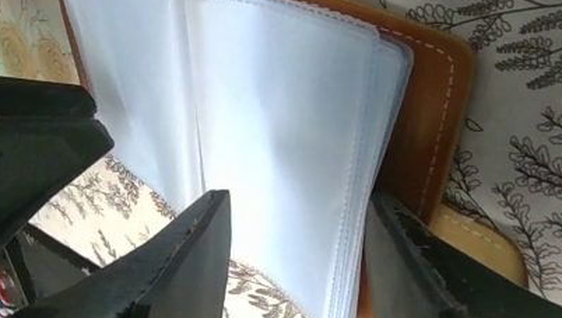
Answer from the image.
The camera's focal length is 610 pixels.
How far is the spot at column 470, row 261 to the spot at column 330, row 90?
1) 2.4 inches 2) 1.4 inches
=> 1)
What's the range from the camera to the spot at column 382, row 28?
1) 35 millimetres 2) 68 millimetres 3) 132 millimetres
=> 3)
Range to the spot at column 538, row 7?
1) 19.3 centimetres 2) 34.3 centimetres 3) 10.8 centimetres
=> 3)
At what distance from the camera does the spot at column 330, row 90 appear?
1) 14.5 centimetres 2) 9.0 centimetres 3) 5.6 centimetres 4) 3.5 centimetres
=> 1)
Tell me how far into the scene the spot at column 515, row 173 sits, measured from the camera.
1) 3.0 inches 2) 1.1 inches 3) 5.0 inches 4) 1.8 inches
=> 3)
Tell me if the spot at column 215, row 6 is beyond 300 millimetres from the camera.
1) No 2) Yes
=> 1)
